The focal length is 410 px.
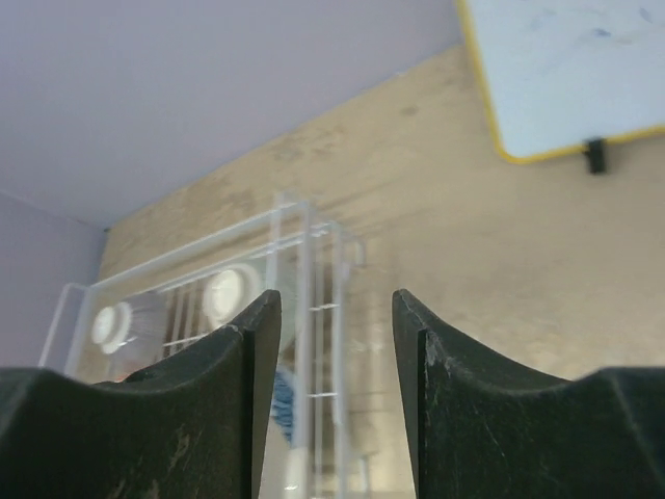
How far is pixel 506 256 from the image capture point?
367 mm

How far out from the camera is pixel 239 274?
0.403 metres

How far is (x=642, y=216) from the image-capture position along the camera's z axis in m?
0.316

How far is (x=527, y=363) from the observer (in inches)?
12.92

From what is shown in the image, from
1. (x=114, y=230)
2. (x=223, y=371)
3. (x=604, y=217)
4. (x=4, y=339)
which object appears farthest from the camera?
(x=114, y=230)

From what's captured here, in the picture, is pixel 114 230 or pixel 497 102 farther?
pixel 114 230

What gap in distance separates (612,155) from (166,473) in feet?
1.317

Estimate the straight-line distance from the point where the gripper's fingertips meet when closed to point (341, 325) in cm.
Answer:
25.0

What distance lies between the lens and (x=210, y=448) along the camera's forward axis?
7.0cm

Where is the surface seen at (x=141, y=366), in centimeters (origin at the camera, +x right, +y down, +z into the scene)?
(-26.1, 14.7, 53.5)

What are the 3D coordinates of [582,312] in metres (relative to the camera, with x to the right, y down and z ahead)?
(0.191, 0.045, 0.318)

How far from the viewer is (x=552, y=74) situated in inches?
12.49

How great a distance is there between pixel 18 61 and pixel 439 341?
0.667m

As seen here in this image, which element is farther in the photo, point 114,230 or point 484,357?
point 114,230

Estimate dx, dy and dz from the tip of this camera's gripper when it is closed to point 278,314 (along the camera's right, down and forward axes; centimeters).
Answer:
(-2.0, 0.5, -0.7)

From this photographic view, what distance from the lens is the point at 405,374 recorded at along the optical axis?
0.121 m

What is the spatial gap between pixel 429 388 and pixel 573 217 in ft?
1.041

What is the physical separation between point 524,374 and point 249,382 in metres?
0.061

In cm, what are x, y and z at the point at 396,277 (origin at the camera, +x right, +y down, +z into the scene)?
(5.9, 2.3, 42.6)

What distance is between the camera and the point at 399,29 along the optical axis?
1.571ft

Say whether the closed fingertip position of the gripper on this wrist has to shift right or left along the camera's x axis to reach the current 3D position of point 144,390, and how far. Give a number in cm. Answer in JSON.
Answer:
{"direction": "left", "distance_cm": 2.6}

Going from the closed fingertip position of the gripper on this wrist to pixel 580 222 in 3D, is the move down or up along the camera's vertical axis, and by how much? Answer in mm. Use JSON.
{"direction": "up", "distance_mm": 43}

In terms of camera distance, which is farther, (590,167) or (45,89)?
(45,89)

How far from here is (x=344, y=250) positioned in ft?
1.567

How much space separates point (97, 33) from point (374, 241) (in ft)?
1.367

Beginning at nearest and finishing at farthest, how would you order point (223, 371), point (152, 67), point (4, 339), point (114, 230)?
1. point (223, 371)
2. point (152, 67)
3. point (4, 339)
4. point (114, 230)

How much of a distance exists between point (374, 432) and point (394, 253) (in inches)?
7.08
